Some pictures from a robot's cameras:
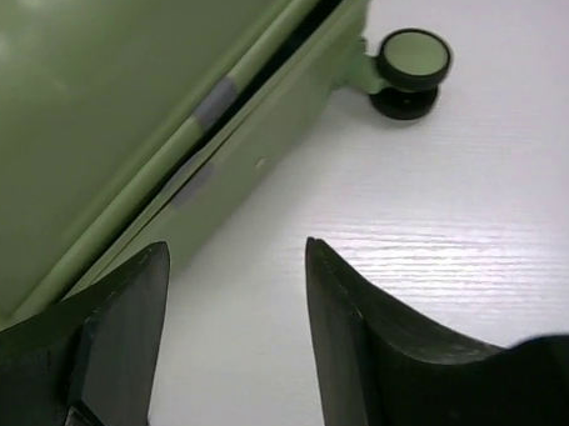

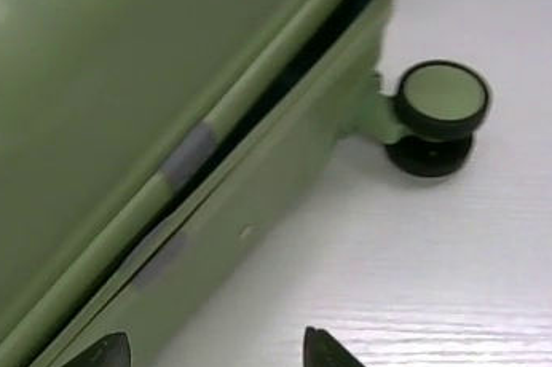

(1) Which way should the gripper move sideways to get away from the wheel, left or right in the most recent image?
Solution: Left
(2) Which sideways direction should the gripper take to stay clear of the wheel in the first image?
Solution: Left
